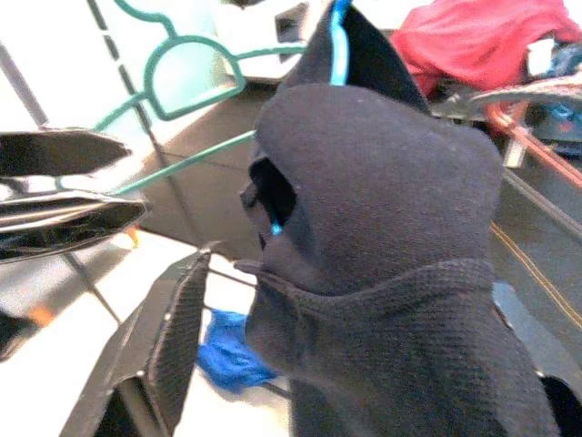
How much distance separates the camera from point x=408, y=383, in meters? Answer: 0.067 m.
In this image, is point x=190, y=365 over 0.14 m away from the camera? (yes/no) Answer: No.
How far is it from point x=408, y=383 over to point x=432, y=300, in meters? Answer: 0.017 m.
